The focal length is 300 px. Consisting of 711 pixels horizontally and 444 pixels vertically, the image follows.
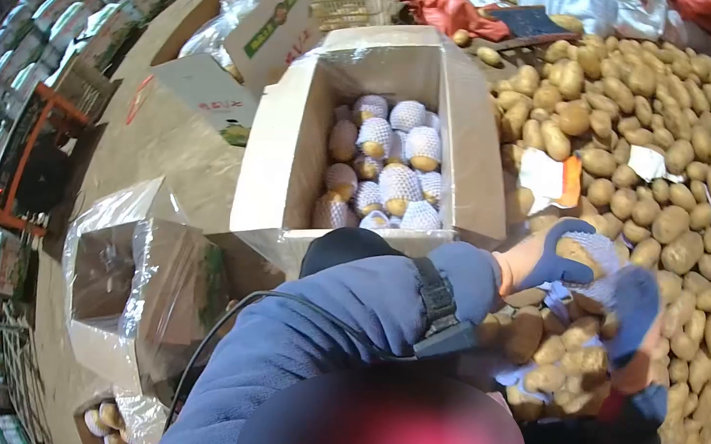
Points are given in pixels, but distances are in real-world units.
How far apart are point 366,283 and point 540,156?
64.5 cm

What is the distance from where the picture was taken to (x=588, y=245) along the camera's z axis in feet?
0.91

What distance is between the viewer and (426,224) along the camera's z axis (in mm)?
582

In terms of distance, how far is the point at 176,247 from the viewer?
61.4cm

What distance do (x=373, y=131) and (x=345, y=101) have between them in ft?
0.45

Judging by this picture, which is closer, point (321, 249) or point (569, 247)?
point (569, 247)

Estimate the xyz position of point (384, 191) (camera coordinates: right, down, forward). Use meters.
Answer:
(0.064, -0.067, 0.657)

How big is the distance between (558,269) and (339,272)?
0.25 m

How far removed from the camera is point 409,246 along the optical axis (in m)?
0.48

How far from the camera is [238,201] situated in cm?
56.5

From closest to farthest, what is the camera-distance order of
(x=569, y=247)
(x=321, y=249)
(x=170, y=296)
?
(x=569, y=247) → (x=321, y=249) → (x=170, y=296)

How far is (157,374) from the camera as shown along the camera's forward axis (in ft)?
1.78

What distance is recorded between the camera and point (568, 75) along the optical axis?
659mm

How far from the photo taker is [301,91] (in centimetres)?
59.9

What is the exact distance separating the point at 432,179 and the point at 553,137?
1.157 ft

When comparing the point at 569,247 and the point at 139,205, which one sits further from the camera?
the point at 139,205

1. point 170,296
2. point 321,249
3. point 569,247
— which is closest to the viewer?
point 569,247

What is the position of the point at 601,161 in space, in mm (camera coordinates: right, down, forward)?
(622, -179, 562)

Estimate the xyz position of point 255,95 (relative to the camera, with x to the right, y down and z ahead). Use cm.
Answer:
(-26.9, -34.5, 72.0)

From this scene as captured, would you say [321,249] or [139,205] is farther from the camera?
[139,205]

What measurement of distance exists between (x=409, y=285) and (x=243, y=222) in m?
0.38

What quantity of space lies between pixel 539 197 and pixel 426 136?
12.41 inches

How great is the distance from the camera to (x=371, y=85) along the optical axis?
2.284 ft
